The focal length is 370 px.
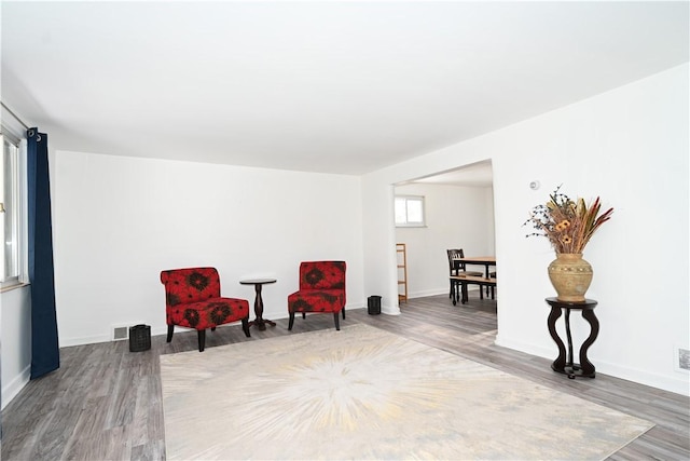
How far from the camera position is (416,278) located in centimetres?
763

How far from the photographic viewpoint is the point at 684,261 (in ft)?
8.78

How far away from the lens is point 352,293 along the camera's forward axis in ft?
21.3

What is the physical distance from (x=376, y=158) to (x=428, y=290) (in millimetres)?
3631

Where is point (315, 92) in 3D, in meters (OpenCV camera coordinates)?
(-0.24, -1.10, 2.92)

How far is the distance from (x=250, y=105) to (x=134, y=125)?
4.43 ft

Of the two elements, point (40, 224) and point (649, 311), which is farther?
point (40, 224)

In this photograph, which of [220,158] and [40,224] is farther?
[220,158]

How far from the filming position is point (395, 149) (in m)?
4.80

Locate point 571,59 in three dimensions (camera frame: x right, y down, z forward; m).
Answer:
(1.55, -1.16, 2.51)

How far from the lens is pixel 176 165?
5160 millimetres

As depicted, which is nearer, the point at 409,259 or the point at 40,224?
the point at 40,224

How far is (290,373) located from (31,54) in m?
2.95

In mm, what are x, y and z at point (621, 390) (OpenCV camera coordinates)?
(2089, 1205, 2775)

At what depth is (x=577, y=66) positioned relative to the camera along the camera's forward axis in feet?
8.55

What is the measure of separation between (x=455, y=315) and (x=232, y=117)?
166 inches

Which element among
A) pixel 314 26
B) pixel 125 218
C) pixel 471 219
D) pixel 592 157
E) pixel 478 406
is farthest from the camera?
pixel 471 219

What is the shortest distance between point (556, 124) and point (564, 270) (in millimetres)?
1413

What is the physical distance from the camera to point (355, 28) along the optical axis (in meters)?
2.05

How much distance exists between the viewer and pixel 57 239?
4.46 metres

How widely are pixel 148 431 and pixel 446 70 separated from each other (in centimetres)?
313

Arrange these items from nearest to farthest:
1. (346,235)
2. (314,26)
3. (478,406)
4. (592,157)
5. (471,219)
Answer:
(314,26) → (478,406) → (592,157) → (346,235) → (471,219)

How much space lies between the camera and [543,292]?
362 centimetres
